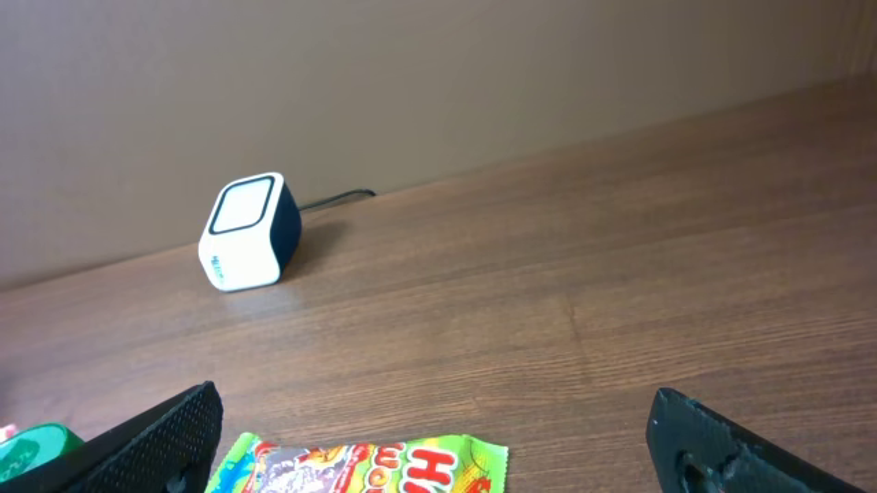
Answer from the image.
**Question:** The green-lidded jar sideways from the fingers: how far? In mm, please.
**Answer:** 213mm to the left

**Question:** How distant is the green snack bag at (x=452, y=463) from the gripper fingertips? In mm, please.
**Answer:** 164mm

**Question:** Along the approach vector, what's the offset from the TCP to the green-lidded jar? In mm, please.
**Answer:** 102mm

